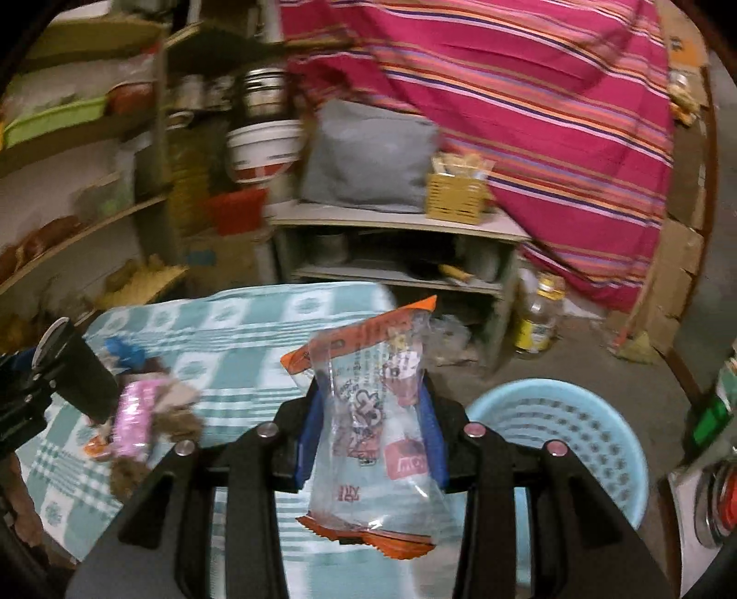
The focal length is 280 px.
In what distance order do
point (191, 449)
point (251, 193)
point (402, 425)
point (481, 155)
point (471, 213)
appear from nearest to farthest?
point (191, 449) → point (402, 425) → point (471, 213) → point (251, 193) → point (481, 155)

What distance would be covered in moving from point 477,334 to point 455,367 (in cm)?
15.3

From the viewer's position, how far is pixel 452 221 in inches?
29.52

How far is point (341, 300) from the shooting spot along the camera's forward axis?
51.1 cm

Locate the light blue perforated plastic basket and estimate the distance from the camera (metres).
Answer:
[575, 442], 0.276 metres

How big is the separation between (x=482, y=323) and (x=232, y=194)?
1.022 m

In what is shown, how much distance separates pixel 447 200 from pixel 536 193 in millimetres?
487

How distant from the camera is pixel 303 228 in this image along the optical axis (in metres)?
0.938

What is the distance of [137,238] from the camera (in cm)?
80.8

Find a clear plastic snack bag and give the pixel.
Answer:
[368, 414]

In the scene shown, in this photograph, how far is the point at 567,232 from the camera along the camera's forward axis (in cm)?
94.9

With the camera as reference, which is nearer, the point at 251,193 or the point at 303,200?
the point at 251,193

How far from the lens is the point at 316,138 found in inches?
33.69

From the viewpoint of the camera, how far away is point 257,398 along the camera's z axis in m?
0.320

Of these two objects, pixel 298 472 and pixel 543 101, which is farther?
pixel 543 101

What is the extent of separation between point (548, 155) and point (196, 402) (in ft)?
4.132

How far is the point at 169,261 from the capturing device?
0.820 meters

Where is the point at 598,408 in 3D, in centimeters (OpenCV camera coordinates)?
(28.8, 13.3, 25.2)

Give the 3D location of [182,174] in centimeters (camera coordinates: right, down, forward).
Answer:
(-67.3, -46.1, 78.0)
